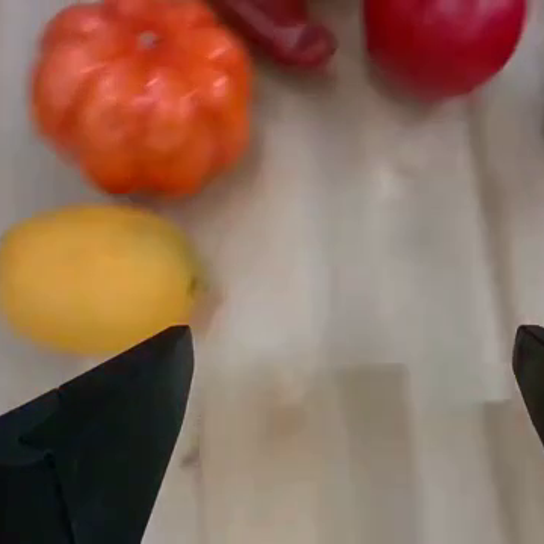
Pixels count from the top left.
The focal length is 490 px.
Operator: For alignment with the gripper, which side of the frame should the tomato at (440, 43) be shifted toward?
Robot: left
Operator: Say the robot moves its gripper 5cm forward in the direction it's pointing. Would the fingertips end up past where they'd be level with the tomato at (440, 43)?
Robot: nope
